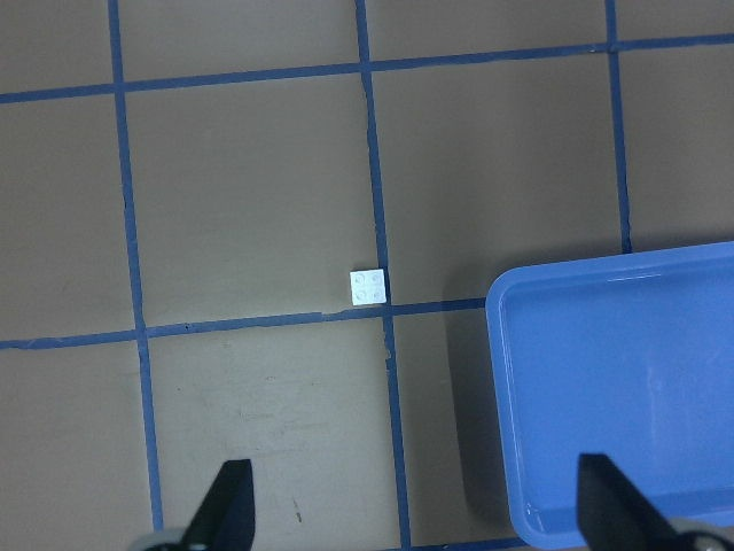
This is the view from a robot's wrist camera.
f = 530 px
From the viewpoint of this photo, the surface at <708, 165> is 0.525 m away.
Taking depth into account, the surface at <295, 54> and the surface at <252, 127> are 0.083 m apart.
The distance from the camera to the surface at <80, 327> is 0.520 m.
The camera sees the surface at <671, 480> at a depth of 0.525 m.
The z-distance from the camera to the surface at <179, 339> is 0.522 m.
The surface at <697, 60> lies at roughly 0.525 m from the camera.
Looking through the camera, the surface at <295, 54> is about 0.521 m away.
